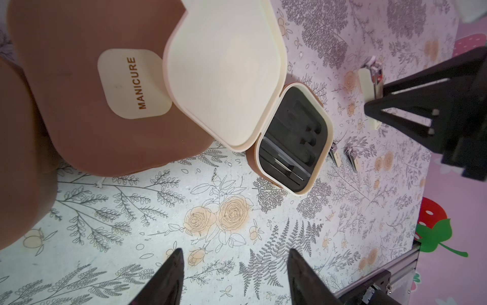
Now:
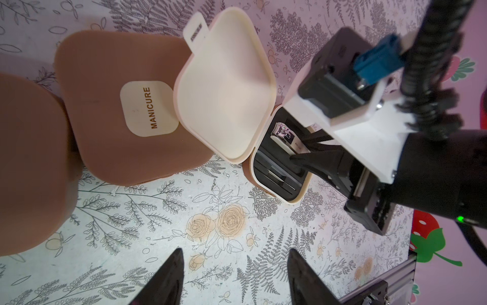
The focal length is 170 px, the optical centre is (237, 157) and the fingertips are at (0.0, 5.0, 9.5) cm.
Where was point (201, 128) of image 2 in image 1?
[198, 110]
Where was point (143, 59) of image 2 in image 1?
[124, 20]
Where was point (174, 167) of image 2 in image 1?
[169, 155]
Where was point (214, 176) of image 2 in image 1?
[214, 165]
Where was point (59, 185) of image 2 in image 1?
[27, 177]
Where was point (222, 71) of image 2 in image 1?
[224, 36]
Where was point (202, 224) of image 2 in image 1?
[201, 217]
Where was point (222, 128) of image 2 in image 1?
[223, 109]
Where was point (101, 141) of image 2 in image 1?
[77, 124]
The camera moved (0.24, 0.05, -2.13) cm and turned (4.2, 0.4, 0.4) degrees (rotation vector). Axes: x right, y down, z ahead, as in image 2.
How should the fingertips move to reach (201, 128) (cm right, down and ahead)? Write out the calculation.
Same point in image 1: (198, 110)
Lens distortion: small
Corrected for the turn = (198, 110) rotated by (-4.2, -0.4, -0.4) degrees = (197, 123)
Shift in y = 123 - 128 = -5 px, too small to triangulate
Depth: about 13.7 cm
Right of the camera: about -3.0 cm
Down from the camera: about -2.2 cm
Offset = (right, down, depth) - fingertips = (-3.0, -2.2, 13.7) - (0.0, 5.0, 9.5) = (-3.0, -7.2, 4.2) cm
Would closing now pinch that exact spot? no
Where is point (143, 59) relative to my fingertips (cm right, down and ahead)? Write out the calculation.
Same point in image 1: (124, 20)
Lens distortion: small
Corrected for the turn = (124, 20) rotated by (-4.2, -0.4, -0.4) degrees = (128, 40)
Shift in y = 40 - 59 = -19 px
Pixels from centre = 40 - 157 = -117 px
Depth = (focal length * move down - pixels from centre * move ahead) / shift = (170 * 0.05 - (-117) * (-2.13)) / (-19) = (8.5 - 249.21) / (-19) = -240.71 / (-19) = 12.7 cm
Right of the camera: about -7.1 cm
Down from the camera: about -6.9 cm
Offset = (right, down, depth) - fingertips = (-7.1, -6.9, 12.7) - (0.0, 5.0, 9.5) = (-7.1, -11.9, 3.2) cm
Would closing now pinch that exact spot? no
